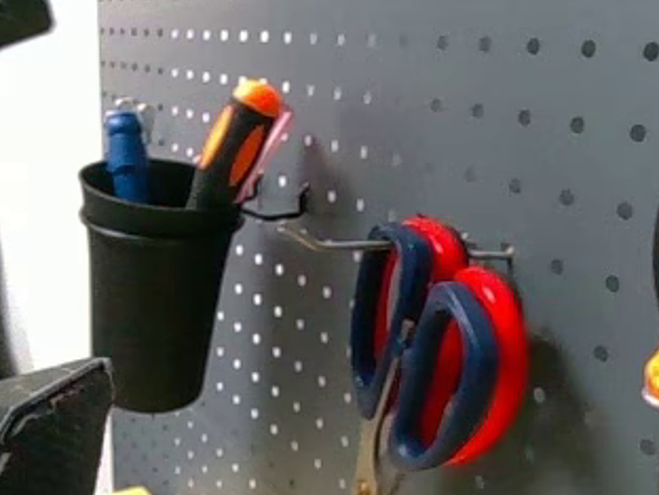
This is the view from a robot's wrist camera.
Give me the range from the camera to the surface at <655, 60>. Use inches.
10 inches from the camera.
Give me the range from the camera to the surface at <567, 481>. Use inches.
12 inches from the camera.
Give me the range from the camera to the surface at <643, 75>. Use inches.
11 inches from the camera.
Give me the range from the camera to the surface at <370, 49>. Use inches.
15 inches from the camera.
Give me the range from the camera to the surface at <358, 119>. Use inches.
16 inches from the camera.
